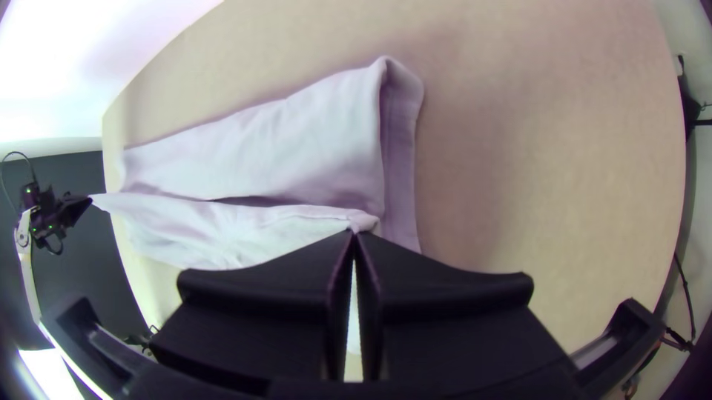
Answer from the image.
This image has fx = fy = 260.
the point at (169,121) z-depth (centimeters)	29.9
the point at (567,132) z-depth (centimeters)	13.6
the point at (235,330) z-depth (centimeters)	3.5
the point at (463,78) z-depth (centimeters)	16.2
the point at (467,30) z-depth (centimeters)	15.5
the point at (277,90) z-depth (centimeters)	21.9
